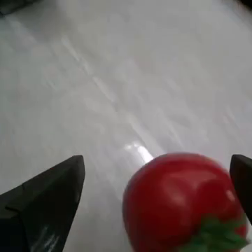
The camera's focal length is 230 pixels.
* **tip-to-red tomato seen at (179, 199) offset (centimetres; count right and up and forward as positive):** +1.2, -1.9, +0.0
